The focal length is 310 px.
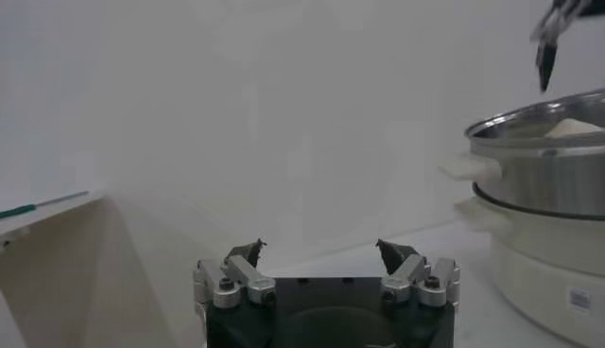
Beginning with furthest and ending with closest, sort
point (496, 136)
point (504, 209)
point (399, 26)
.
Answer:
point (399, 26)
point (496, 136)
point (504, 209)

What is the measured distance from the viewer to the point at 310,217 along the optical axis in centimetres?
69.0

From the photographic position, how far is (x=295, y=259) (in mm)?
706

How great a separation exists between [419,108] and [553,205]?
15.39 inches

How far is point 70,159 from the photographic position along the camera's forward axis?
2.219ft

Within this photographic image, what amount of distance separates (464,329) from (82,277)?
0.82m

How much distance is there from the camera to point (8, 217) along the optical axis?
1.915 feet

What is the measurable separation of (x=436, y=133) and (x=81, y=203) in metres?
0.75

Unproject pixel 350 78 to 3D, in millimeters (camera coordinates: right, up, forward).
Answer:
(94, 195, 629)

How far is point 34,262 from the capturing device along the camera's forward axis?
733mm

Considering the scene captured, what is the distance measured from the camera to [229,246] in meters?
0.71

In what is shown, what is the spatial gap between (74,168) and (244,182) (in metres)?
0.38

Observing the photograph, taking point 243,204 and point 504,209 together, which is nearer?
point 504,209

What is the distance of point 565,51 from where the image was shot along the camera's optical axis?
619mm

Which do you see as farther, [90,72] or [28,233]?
[28,233]

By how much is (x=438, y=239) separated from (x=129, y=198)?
2.209ft

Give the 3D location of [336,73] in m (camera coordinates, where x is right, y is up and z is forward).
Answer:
(0.065, 0.205, 0.627)

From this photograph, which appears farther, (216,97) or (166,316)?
(166,316)

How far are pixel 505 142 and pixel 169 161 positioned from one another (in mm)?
613

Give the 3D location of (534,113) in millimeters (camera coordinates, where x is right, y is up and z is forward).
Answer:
(330, 88, 440)

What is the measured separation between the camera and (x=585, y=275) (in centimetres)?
28.3

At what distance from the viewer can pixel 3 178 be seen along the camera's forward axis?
68.6cm

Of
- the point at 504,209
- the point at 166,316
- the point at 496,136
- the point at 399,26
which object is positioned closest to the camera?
the point at 504,209
